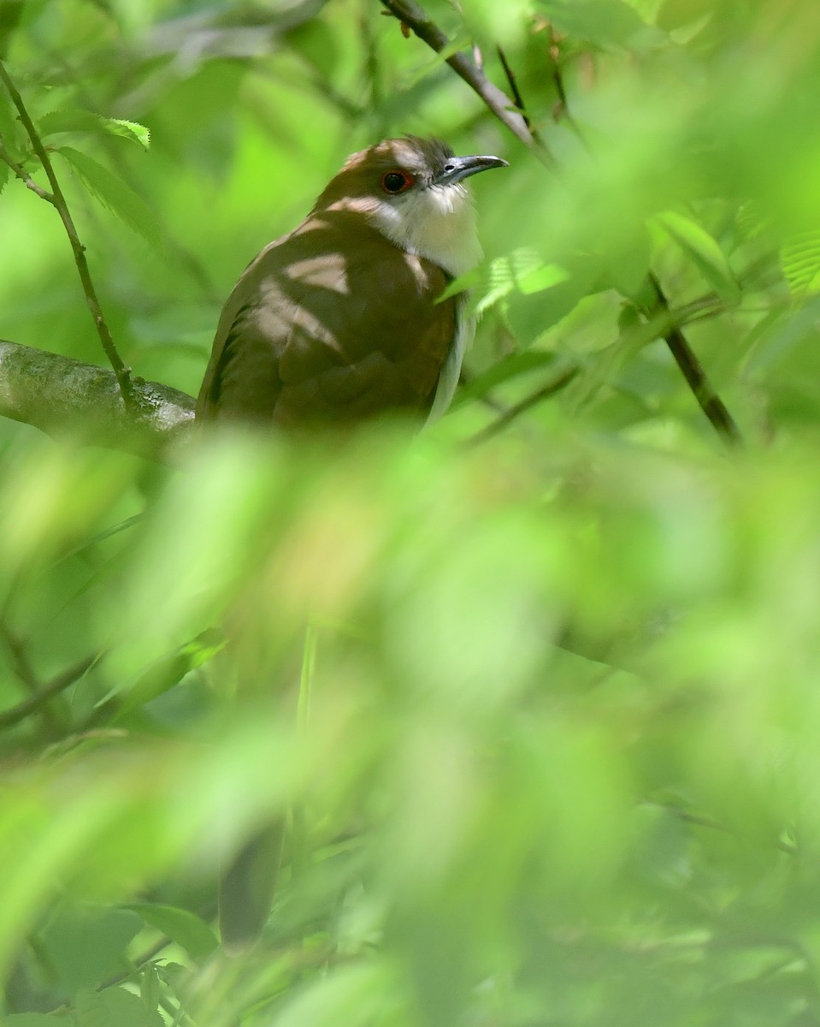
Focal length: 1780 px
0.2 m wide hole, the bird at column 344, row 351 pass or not yes
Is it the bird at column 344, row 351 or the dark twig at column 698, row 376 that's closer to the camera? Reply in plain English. In this photo, of the bird at column 344, row 351 and the dark twig at column 698, row 376, the one closer to the camera is the dark twig.
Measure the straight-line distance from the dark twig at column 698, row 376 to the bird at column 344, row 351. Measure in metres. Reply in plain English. A string stretched from the dark twig at column 698, row 376 to the bird at column 344, row 351 would measure 0.153 m.
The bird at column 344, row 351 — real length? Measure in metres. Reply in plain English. The true length of the bird at column 344, row 351, not its pixel size, is 0.317 m.
